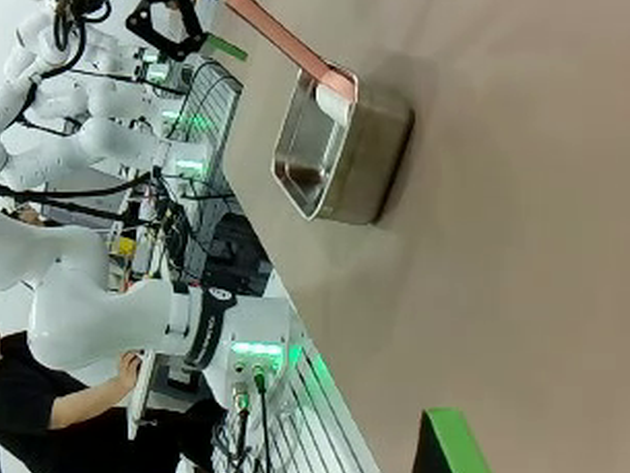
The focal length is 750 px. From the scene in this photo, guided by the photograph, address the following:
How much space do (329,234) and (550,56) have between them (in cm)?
32.7

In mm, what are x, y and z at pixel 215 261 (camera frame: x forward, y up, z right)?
(2320, -77, -306)

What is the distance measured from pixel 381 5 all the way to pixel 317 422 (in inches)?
21.98

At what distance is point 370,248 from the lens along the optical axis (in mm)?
633

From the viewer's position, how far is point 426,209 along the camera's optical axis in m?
0.559

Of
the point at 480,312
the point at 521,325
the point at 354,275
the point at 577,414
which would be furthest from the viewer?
the point at 354,275

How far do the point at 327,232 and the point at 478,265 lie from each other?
0.901 ft

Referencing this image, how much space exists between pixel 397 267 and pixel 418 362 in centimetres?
9.0

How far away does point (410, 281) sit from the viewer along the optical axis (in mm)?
555

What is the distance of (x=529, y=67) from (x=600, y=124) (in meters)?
0.092

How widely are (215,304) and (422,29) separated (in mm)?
624

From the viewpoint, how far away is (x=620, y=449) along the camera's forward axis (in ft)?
1.058

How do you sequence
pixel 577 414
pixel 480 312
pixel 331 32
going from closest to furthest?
pixel 577 414 → pixel 480 312 → pixel 331 32

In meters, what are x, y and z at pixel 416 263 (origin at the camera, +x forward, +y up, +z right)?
(0.553, -0.020, 0.075)

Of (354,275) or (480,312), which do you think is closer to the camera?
(480,312)

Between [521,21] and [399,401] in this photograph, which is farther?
[399,401]

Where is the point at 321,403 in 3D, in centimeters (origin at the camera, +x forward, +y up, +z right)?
(99.9, -22.5, 1.1)

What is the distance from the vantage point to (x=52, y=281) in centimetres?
101.6

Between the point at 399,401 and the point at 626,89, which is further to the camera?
the point at 399,401

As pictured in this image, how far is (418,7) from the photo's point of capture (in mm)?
644

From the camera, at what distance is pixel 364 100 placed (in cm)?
57.9

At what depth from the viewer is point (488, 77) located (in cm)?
51.2

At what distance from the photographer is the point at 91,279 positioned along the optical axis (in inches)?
41.31
